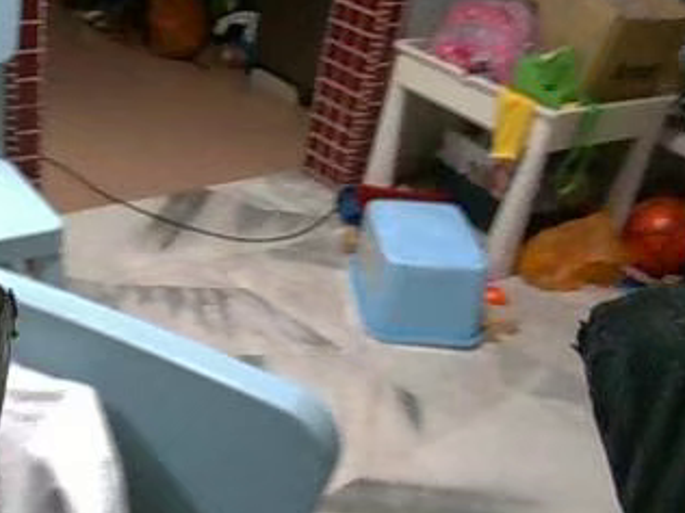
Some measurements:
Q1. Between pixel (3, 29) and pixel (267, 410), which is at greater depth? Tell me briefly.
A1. Pixel (3, 29) is further away.

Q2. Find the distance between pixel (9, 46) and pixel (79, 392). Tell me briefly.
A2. Roughly 105.6 centimeters in a straight line.

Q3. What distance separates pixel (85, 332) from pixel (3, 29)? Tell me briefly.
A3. About 103.6 centimeters apart.

